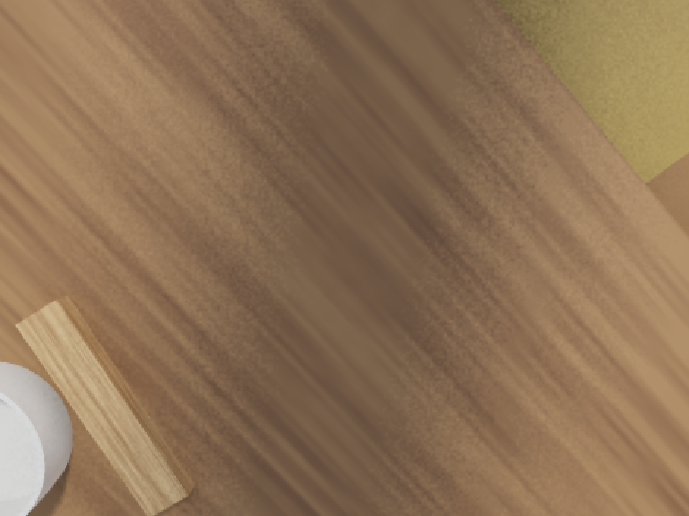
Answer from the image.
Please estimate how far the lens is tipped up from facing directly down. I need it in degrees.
6
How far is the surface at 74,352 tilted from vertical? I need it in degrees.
90
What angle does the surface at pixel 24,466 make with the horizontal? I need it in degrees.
0
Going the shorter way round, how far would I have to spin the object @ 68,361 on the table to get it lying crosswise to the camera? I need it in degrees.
59
